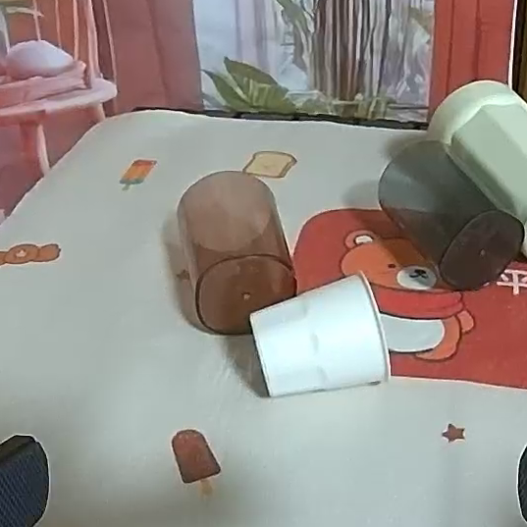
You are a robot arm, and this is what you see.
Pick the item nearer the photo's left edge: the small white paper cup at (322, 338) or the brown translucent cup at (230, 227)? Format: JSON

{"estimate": "the brown translucent cup"}

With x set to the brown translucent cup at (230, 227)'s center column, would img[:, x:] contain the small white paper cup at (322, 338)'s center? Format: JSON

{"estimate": "yes"}

